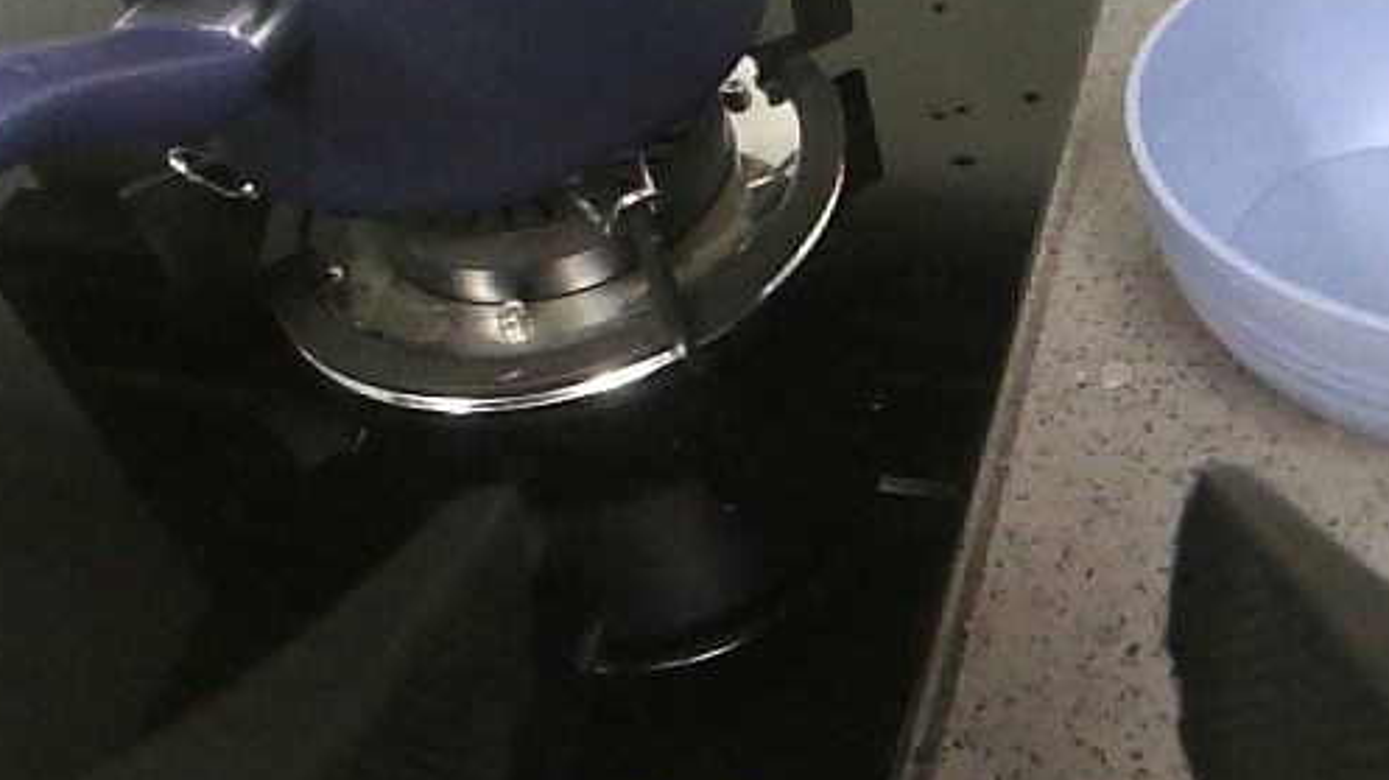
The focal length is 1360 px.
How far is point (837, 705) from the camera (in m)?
0.288
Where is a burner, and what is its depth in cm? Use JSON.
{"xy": [557, 300], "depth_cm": 37.9}
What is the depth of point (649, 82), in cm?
33.0
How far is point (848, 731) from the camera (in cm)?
28.4
